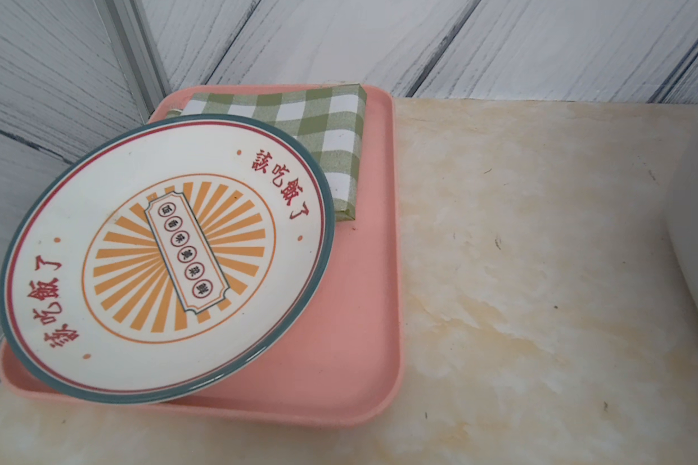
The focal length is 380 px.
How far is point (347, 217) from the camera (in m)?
0.259
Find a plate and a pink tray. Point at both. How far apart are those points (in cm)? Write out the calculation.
Plate: at (166, 263), depth ≈ 23.7 cm
Pink tray: at (327, 378), depth ≈ 19.7 cm
Offset across the image ≈ 11.4 cm
Depth offset = 23.7 - 19.7 = 4.0 cm
Straight-line distance = √(offset across the image² + depth offset²) = √(11.4² + 4.0²) = 12.1 cm
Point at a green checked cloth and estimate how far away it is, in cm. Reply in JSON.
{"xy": [319, 115], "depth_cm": 31.8}
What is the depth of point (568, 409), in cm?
18.3
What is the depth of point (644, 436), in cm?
17.4
